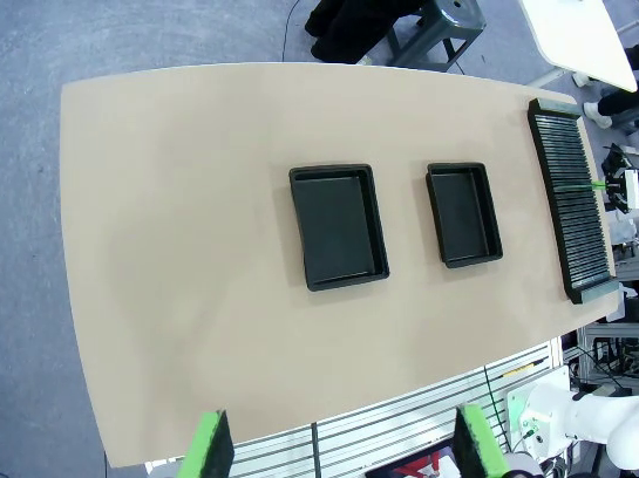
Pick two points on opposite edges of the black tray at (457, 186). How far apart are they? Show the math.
True span ≈ 18.7 cm
Opposite edges: (454, 164), (473, 262)
Span in pixels = √((473 − 454)² + (262 − 164)²) = 100 px
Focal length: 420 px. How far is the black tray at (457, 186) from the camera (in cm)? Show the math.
Distance from the camera = focal length × true span / span in pixels = 420 × 18.7 / 100 = 78.5 cm
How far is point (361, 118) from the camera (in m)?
0.70
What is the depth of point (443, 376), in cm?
73.9
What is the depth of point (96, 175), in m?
0.53
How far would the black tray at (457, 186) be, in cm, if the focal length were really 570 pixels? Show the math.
Distance from the camera = focal length × true span / span in pixels = 570 × 18.7 / 100 = 106.6 cm
